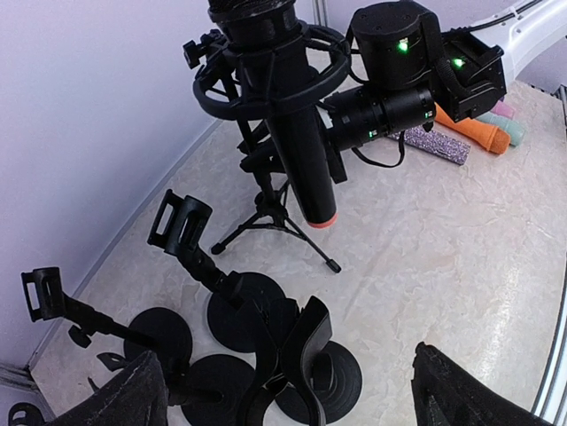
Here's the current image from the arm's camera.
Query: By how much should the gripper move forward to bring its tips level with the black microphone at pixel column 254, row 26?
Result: 10cm
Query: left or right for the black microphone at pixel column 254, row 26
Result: Left
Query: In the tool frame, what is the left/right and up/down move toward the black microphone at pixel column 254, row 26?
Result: 2cm left, then 11cm up
